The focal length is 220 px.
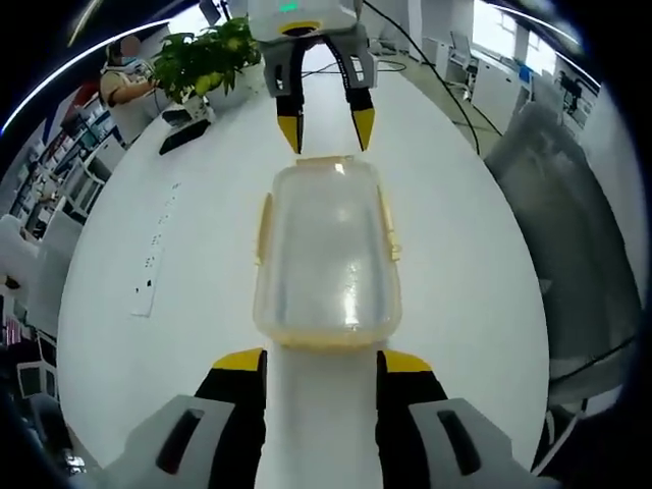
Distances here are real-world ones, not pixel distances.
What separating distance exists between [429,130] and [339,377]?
435 millimetres

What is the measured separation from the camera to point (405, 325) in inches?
7.76

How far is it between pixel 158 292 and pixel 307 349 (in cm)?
23.3

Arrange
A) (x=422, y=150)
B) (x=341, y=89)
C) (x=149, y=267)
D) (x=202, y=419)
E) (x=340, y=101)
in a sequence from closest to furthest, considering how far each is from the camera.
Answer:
(x=202, y=419) < (x=149, y=267) < (x=422, y=150) < (x=340, y=101) < (x=341, y=89)

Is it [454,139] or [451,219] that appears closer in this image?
[451,219]

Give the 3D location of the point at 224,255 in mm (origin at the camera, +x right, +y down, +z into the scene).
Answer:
(-126, 3, 259)

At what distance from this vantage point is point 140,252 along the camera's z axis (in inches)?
11.32

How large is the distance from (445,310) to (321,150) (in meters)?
0.30

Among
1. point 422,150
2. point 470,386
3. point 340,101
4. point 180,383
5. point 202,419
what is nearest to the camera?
point 202,419

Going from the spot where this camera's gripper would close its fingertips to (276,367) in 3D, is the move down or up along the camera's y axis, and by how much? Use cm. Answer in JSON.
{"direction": "down", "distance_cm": 6.5}

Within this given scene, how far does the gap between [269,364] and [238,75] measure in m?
0.66

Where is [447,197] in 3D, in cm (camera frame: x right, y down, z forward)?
(17.7, -7.9, 26.0)

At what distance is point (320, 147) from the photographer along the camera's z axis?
0.33m

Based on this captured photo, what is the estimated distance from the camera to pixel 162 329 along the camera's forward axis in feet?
0.72

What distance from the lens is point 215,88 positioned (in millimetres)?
387

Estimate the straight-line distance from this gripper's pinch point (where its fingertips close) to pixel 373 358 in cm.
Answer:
9.6

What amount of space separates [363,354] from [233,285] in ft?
0.53

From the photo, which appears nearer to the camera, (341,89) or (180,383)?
(180,383)

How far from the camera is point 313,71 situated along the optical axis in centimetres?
57.1

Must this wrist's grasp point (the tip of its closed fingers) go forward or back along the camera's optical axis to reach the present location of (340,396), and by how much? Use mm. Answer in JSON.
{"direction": "forward", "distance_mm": 48}

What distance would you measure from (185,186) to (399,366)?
432 mm

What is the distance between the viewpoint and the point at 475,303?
194 mm

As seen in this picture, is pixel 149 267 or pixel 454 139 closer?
pixel 149 267

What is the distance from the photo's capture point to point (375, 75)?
13.5cm

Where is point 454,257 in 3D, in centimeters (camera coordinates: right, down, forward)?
(15.7, 0.5, 22.1)

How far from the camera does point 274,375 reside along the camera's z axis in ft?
0.62

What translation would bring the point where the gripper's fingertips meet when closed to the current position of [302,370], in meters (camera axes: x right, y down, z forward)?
(-0.017, 0.065, 0.065)
